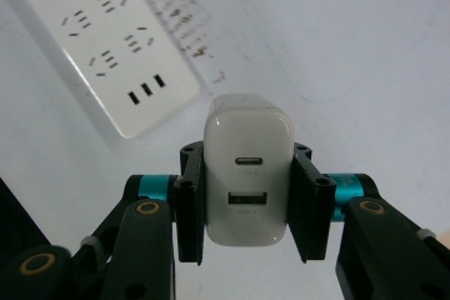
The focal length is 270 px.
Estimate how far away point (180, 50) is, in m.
0.273
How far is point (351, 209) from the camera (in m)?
0.071
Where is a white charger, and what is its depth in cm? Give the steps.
Position in the image: (249, 139)
Opposite edges: (206, 170), (289, 170)
Apparent span = 289 - 206 = 83 px
True span ≈ 2.9 cm
Depth = focal length × true span / apparent span = 270 × 2.9 / 83 = 9.4 cm
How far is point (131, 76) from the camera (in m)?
0.245
